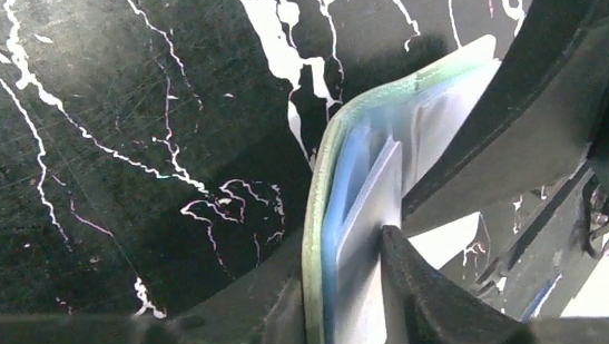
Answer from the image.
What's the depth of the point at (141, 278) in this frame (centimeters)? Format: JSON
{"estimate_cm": 13.5}
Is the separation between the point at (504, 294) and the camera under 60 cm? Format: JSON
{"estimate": true}
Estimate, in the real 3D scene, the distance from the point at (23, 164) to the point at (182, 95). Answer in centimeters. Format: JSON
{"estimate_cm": 3.9}
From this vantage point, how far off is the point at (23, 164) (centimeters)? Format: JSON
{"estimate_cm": 11.1}
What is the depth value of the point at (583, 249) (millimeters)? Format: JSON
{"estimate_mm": 403}
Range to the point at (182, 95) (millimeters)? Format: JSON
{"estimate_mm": 130}
